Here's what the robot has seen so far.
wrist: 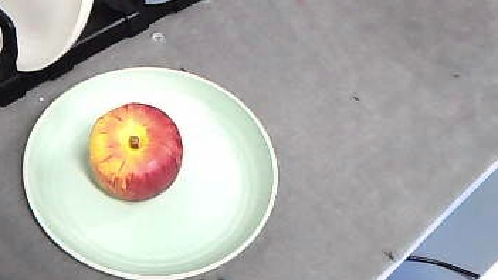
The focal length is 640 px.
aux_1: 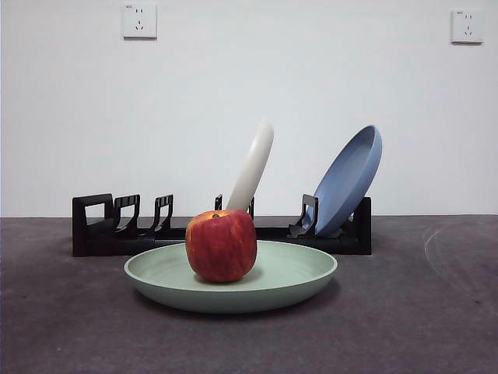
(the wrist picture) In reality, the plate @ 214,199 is 200 millimeters wide.
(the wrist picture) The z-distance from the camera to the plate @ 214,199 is 521 millimeters.
